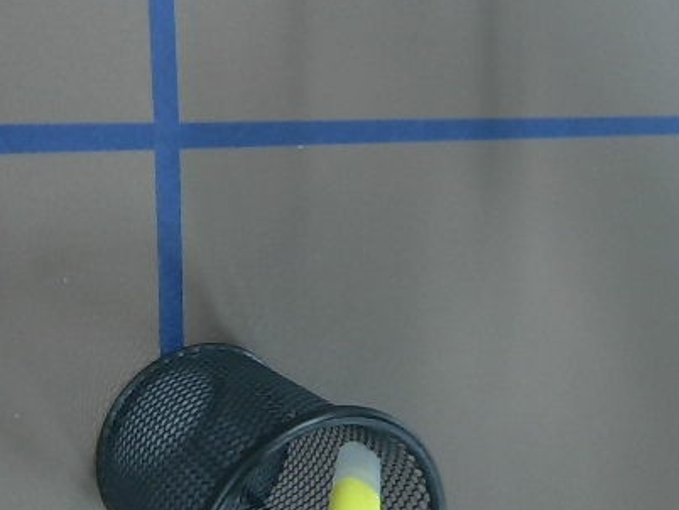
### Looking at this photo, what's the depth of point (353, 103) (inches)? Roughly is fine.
Depth: 13 in.

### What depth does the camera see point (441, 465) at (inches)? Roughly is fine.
About 15 in.

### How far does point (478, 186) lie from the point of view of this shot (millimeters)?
Looks like 378 mm.

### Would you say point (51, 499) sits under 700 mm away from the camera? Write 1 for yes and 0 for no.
1

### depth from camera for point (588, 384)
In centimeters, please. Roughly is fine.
Estimated at 44 cm.

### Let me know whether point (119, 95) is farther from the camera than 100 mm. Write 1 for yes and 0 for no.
1

